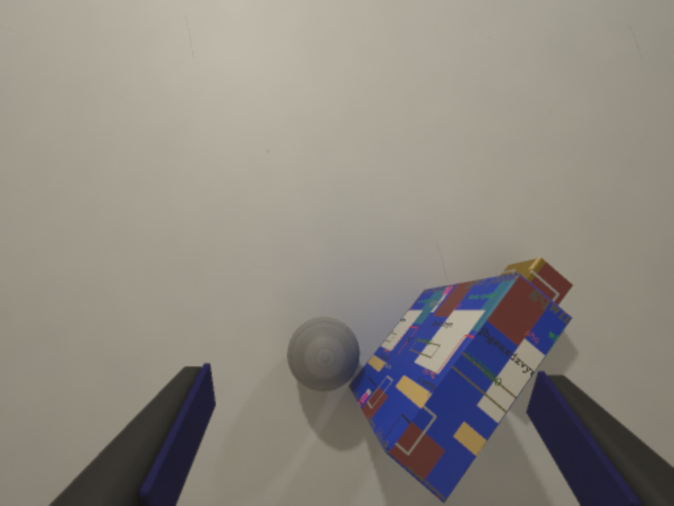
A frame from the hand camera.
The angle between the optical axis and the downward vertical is 10 degrees.
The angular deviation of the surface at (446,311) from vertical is 0 degrees.
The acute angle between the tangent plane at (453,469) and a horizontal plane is 0 degrees.
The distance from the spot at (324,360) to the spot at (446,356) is 3 inches.
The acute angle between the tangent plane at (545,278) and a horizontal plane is 0 degrees.
